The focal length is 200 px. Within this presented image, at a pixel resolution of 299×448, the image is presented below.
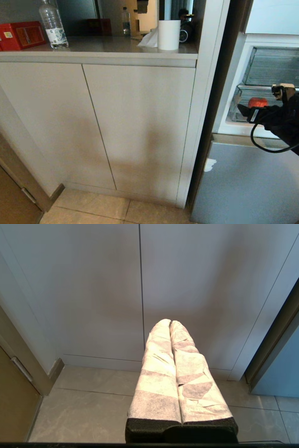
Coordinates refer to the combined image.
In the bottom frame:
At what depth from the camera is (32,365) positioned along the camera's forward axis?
2.892 feet

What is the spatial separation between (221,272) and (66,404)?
934 millimetres

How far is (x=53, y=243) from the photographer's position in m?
0.659

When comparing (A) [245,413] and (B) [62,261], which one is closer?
(B) [62,261]

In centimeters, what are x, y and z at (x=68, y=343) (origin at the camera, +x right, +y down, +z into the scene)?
(-41.4, 3.6, 103.6)

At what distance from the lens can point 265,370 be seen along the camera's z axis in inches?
35.47

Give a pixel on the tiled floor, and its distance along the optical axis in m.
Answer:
(92,407), 1.018 m

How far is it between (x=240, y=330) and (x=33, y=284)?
852mm

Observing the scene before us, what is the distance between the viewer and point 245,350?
36.93 inches

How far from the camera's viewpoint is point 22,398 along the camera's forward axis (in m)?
0.846

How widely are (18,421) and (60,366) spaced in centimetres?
37.5

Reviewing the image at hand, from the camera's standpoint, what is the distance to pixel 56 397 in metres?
1.051

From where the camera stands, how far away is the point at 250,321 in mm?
811

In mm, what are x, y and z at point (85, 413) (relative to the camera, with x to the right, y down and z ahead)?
(-319, 383, 999)

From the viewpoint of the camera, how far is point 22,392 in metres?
0.850

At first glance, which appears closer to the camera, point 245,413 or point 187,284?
point 187,284

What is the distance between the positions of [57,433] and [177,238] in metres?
0.950
